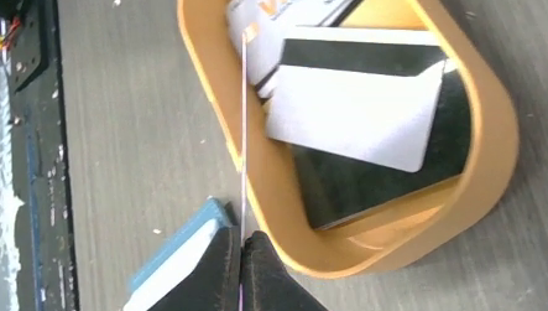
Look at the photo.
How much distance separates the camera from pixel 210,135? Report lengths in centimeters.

32.1 cm

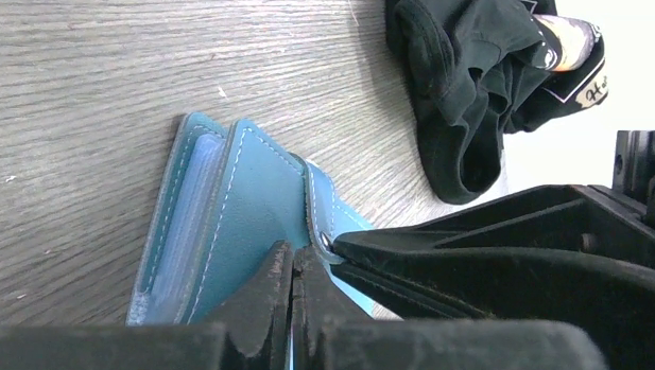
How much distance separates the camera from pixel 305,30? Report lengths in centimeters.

21.1 cm

